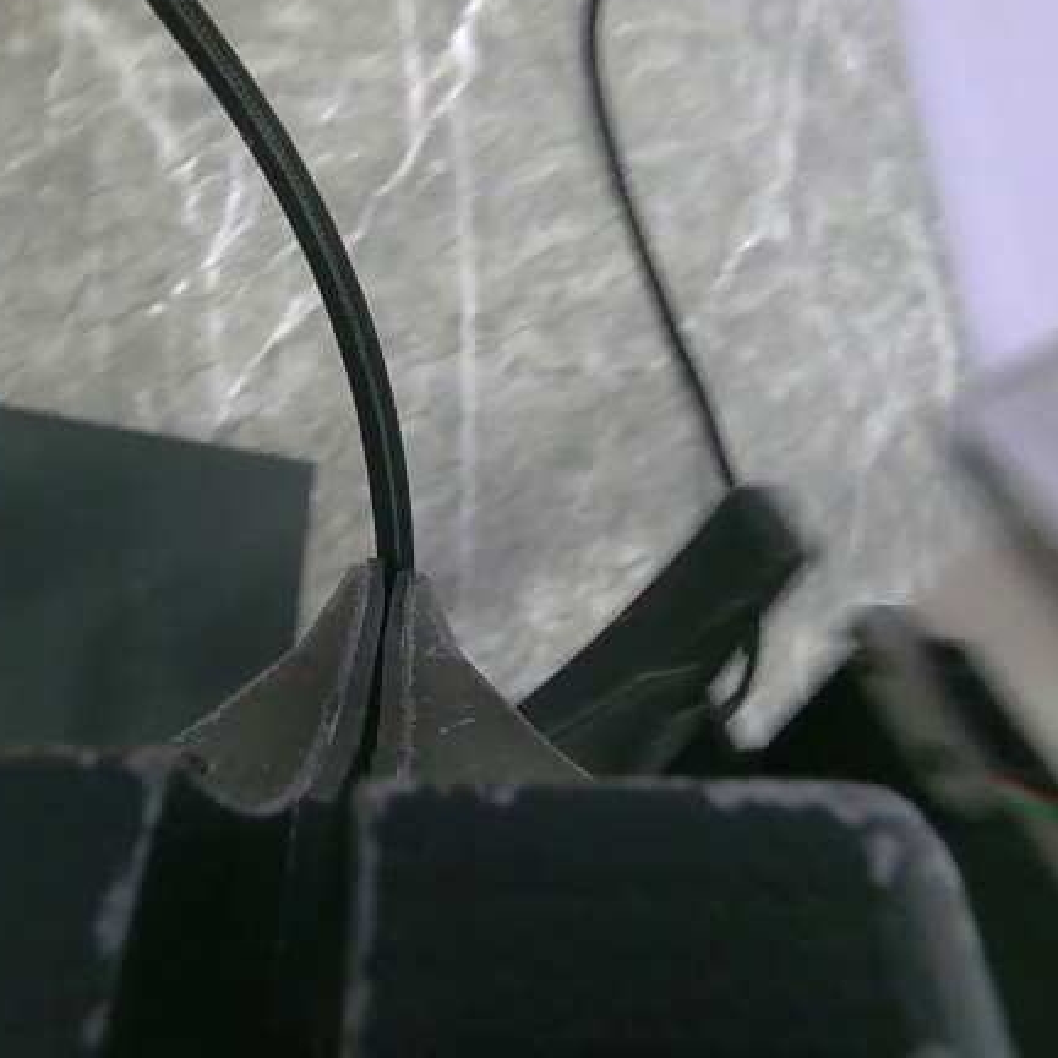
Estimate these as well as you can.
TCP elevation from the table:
0.169 m
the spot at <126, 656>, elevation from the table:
0.025 m
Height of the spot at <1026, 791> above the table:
0.225 m
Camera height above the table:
0.295 m
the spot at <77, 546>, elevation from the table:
0.025 m
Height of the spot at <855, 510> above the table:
0.000 m
